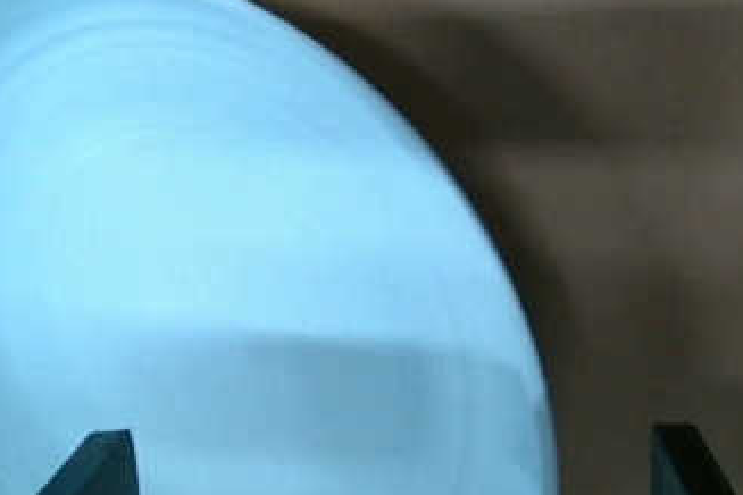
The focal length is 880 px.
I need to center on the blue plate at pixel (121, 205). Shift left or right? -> left
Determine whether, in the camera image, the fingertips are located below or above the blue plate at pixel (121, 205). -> below
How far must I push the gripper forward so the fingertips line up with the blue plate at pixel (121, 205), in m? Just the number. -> 0.060
